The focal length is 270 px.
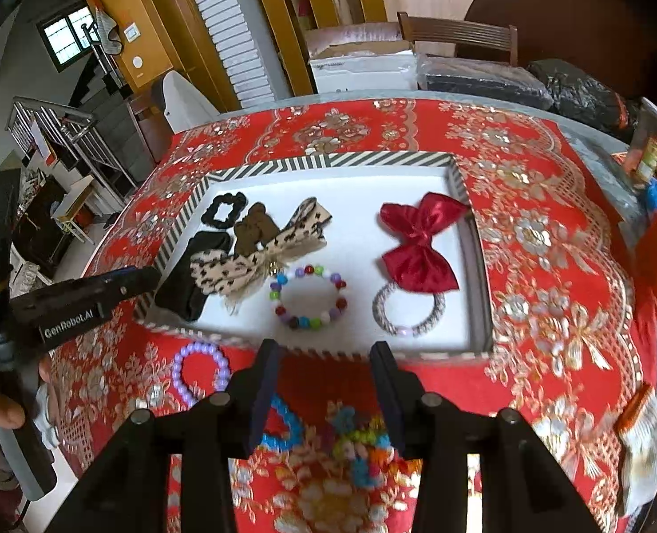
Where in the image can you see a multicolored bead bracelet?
(310, 296)

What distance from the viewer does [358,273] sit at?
0.246 m

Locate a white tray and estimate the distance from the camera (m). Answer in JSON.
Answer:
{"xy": [321, 159], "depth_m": 0.310}

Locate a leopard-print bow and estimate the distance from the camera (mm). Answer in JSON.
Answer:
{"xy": [263, 254], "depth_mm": 257}

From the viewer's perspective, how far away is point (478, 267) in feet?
0.655

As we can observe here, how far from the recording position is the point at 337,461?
16.2cm

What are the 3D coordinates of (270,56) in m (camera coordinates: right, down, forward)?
(-0.243, -0.917, 0.905)

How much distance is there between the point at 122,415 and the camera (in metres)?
0.204

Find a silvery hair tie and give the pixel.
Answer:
(408, 311)

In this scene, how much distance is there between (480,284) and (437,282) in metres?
0.036

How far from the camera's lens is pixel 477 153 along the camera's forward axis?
0.319 metres

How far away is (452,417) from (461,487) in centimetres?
2.6

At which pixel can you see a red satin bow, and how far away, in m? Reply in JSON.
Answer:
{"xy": [419, 245], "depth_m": 0.221}

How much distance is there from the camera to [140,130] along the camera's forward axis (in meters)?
1.017

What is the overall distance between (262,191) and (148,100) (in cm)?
115.3

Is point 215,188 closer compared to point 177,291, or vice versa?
point 177,291

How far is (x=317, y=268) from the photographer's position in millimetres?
250

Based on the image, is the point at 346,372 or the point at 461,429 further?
the point at 346,372

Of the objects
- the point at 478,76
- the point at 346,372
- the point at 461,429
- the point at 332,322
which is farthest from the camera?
the point at 478,76

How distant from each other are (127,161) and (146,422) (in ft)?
9.002

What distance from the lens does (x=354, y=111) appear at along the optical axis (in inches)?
17.41

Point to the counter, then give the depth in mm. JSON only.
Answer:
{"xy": [534, 223], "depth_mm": 236}

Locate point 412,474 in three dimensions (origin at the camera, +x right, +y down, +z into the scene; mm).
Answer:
(61, 147, 145)
